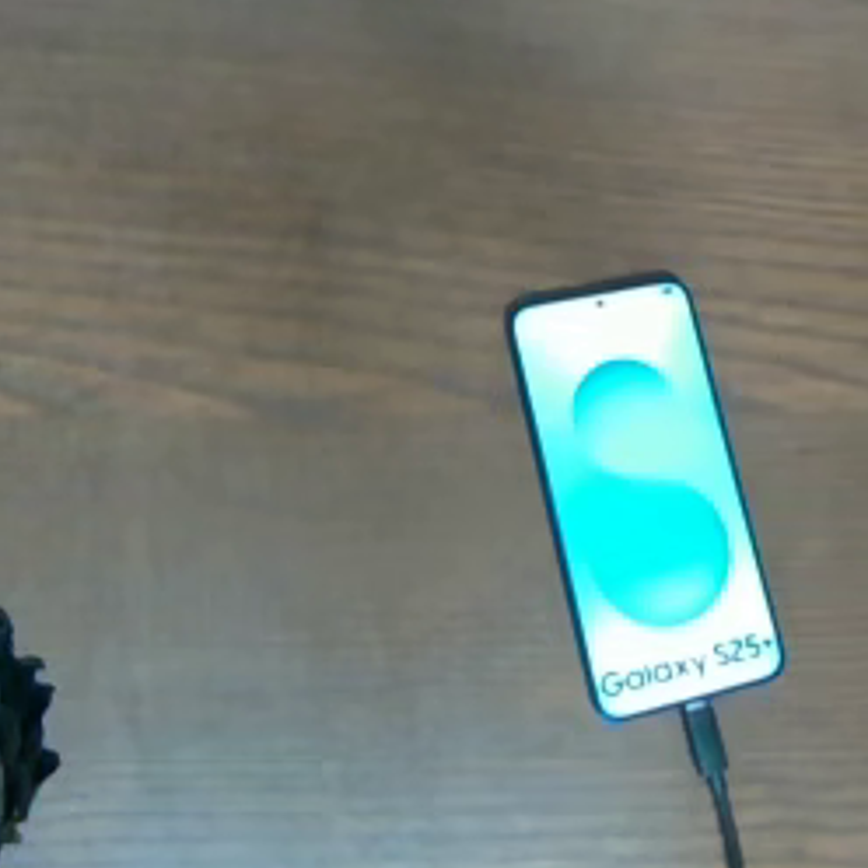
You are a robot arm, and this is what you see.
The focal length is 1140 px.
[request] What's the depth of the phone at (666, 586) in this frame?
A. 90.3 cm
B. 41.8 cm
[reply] B
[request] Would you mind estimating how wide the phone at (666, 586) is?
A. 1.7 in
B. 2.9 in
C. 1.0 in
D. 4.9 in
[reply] B
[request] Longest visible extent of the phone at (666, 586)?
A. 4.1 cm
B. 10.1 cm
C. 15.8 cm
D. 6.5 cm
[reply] C
